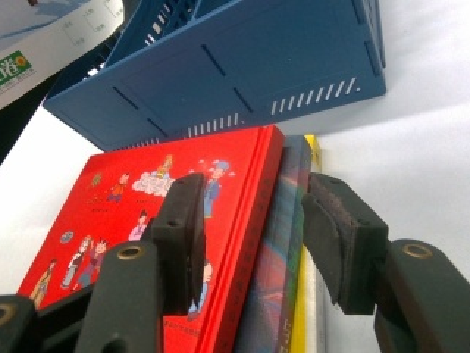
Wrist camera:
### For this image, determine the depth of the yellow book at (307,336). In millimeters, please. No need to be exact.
131

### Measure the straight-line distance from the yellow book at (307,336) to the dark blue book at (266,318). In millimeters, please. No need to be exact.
20

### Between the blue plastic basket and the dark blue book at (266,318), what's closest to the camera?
dark blue book

